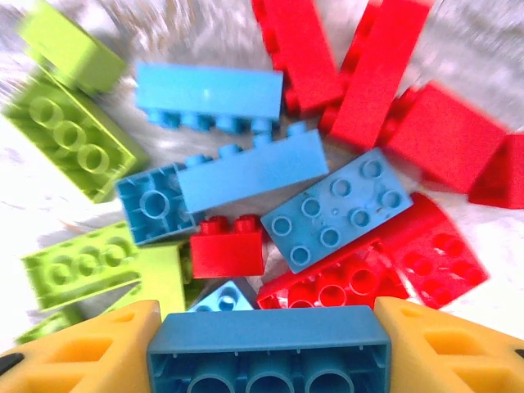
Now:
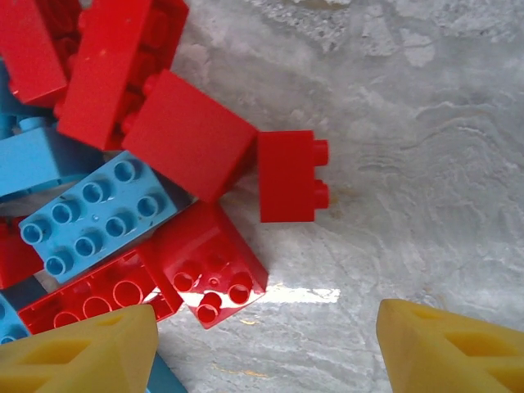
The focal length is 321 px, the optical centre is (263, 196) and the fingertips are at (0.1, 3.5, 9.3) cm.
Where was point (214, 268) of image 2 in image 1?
[444, 256]
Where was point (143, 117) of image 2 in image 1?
[410, 121]
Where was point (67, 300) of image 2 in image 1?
[303, 288]
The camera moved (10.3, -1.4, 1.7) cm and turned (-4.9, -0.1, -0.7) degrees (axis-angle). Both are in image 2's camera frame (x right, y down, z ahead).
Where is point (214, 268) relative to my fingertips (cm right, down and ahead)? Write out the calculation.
Match in image 1: (444, 256)
Lens distortion: small
Without the rotation = (444, 256) rotated by (4.9, 0.1, 0.7) degrees = (442, 230)
Disparity in x = 442 - 214 = 228 px
Pixels from centre = 442 - 263 = 179 px
Depth = (focal length * move right - pixels from centre * move ahead) / disparity = (321 * 10.3 - 179 * 1.7) / 228 = (3306.3 - 304.3) / 228 = 3002 / 228 = 13.2 cm
Right of the camera = (x - centre x) * depth / focal length = (214 - 263) * 13.2 / 321 = -2.0 cm
Down from the camera = (y - centre y) * depth / focal length = (268 - 196) * 13.2 / 321 = 3.0 cm
Offset = (right, down, depth) - fingertips = (-2.0, 3.0, 13.2) - (0.1, 3.5, 9.3) = (-2.1, -0.5, 3.9) cm
Would the fingertips close on that exact spot? no
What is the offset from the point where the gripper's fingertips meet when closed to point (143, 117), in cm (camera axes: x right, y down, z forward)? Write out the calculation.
Match in image 1: (410, 121)
Lens distortion: small
Without the rotation = (410, 121) rotated by (4.9, 0.1, 0.7) degrees = (415, 93)
Disparity in x = 415 - 143 = 272 px
Pixels from centre = 415 - 263 = 152 px
Depth = (focal length * move right - pixels from centre * move ahead) / disparity = (321 * 10.3 - 152 * 1.7) / 272 = (3306.3 - 258.4) / 272 = 3047.9 / 272 = 11.2 cm
Right of the camera = (x - centre x) * depth / focal length = (143 - 263) * 11.2 / 321 = -4.2 cm
Down from the camera = (y - centre y) * depth / focal length = (117 - 196) * 11.2 / 321 = -2.8 cm
Offset = (right, down, depth) - fingertips = (-4.2, -2.8, 11.2) - (0.1, 3.5, 9.3) = (-4.3, -6.3, 1.9) cm
Would the fingertips close on that exact spot? no
